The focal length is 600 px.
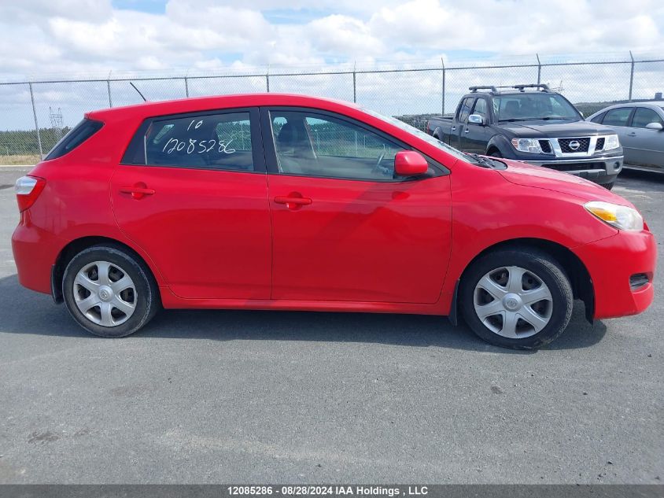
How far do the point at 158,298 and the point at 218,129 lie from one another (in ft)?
4.44

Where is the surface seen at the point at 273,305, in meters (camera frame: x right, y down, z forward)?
(-0.43, 0.41, 4.34)

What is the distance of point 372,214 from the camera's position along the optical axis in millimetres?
4047

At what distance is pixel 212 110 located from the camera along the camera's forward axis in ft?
14.3

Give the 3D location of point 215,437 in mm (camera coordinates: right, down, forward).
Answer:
(-608, 986, 3129)

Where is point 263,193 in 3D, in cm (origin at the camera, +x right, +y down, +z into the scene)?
(-47, -39, 414)

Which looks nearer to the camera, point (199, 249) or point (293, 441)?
point (293, 441)

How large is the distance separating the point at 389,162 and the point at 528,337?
1543mm

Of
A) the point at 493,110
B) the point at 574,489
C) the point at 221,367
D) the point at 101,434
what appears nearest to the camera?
the point at 574,489

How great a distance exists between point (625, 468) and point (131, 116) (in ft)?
12.7

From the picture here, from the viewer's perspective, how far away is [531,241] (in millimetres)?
4114

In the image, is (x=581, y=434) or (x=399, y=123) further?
(x=399, y=123)

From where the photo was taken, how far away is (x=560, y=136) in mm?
9198

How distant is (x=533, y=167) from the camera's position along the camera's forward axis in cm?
486

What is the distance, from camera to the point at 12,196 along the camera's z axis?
1226 cm

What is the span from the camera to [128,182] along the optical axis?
4.30 meters

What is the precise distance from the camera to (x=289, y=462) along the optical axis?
2.89 meters

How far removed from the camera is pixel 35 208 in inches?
176

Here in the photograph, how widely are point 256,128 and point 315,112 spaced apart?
444 mm

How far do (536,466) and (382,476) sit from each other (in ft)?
2.43

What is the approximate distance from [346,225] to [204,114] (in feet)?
4.45

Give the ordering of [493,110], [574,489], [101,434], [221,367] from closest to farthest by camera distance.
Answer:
[574,489] < [101,434] < [221,367] < [493,110]
